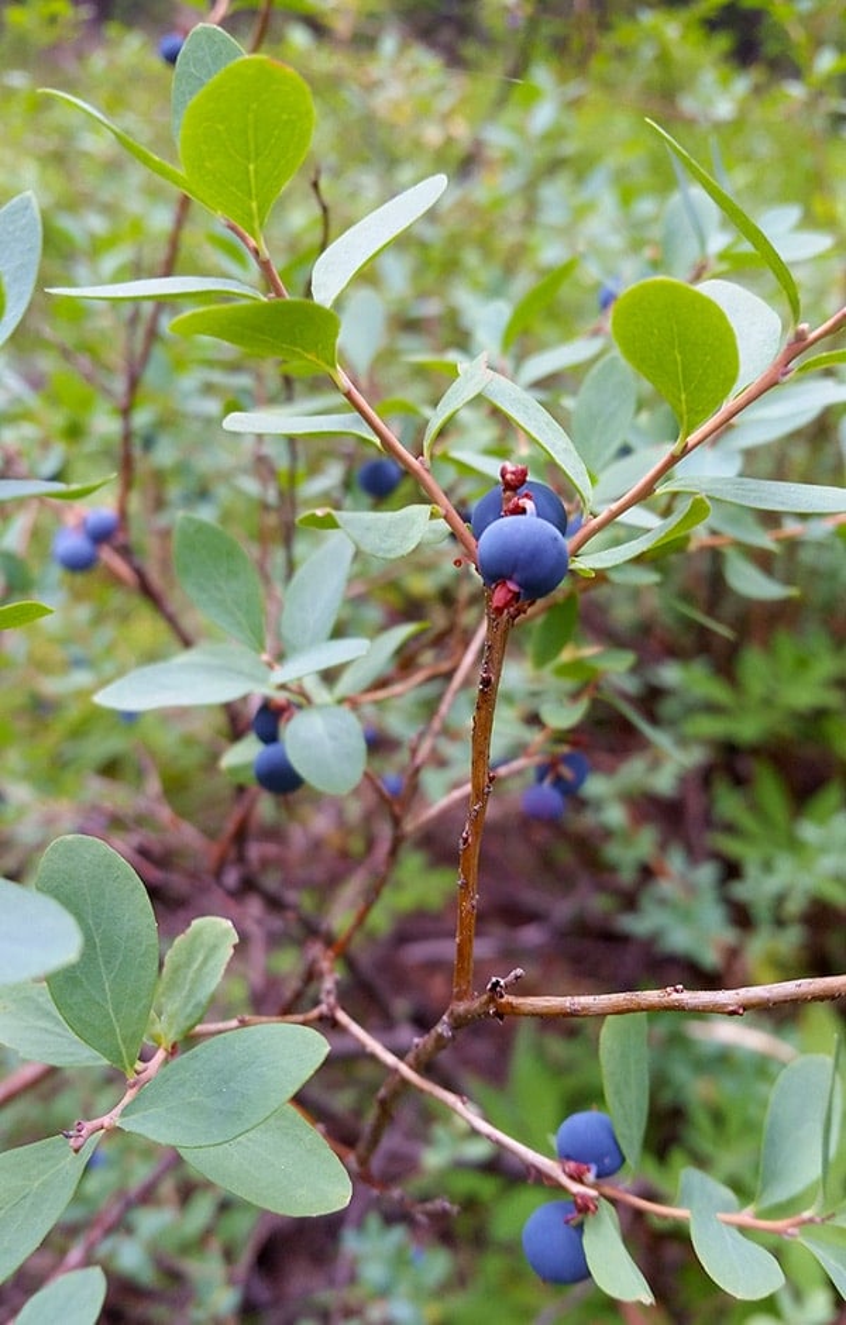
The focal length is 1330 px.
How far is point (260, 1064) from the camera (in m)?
0.12
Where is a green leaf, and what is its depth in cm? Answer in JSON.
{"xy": [106, 947], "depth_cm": 12.7}
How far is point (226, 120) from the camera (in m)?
0.11
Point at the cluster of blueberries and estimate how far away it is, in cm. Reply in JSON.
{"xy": [563, 1217], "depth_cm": 13.8}
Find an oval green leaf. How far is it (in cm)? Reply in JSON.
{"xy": [677, 346], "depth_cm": 11.6}
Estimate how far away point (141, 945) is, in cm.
12.7
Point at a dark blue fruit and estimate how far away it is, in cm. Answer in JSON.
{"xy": [542, 508], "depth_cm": 13.0}
